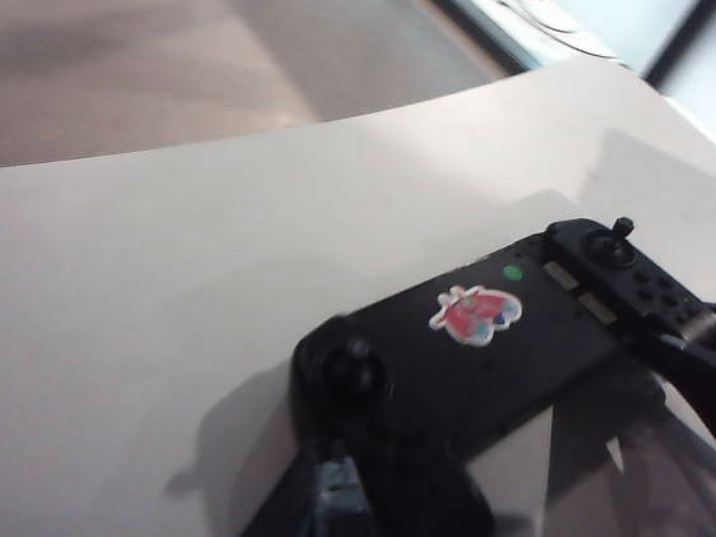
I need to move sideways to line up with the cartoon sticker, and the move is 0.057 metres to the right.
Measured along the approach axis, the fingertips are short of the cartoon sticker by 0.169 metres.
